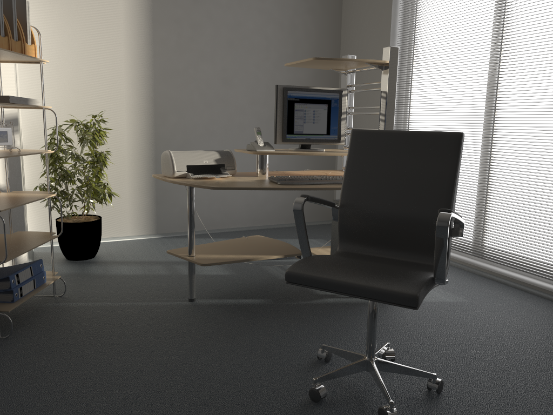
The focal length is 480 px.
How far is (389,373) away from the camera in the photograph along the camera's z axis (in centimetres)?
209

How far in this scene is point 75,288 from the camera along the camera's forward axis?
120 inches

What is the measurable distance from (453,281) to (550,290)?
59 cm

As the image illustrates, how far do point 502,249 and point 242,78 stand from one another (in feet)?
8.99

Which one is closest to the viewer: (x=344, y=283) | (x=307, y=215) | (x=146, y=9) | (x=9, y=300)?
(x=344, y=283)

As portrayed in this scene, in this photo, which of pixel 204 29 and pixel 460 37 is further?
pixel 204 29

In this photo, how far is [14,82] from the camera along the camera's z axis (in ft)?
10.1

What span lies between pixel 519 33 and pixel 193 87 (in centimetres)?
267

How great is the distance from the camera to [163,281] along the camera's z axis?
3.22 metres

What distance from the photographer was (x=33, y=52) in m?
2.59

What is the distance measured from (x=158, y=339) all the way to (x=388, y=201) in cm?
130

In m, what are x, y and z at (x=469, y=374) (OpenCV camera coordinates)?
(0.84, 0.73, 2.10)

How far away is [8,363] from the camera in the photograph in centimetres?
210

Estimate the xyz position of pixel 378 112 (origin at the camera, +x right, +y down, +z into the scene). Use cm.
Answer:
(69, -63, 321)

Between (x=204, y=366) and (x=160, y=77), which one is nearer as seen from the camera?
(x=204, y=366)

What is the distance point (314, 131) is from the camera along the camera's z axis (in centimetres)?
317

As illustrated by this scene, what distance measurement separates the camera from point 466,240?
3.73 meters

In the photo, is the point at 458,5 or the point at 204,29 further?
the point at 204,29

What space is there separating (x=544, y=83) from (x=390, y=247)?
73.6 inches

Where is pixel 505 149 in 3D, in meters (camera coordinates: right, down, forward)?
(1.61, -0.41, 3.37)

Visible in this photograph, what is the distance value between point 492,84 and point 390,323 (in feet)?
6.75

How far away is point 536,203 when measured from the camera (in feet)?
10.4

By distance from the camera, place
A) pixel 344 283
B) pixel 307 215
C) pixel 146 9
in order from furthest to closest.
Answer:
pixel 307 215, pixel 146 9, pixel 344 283
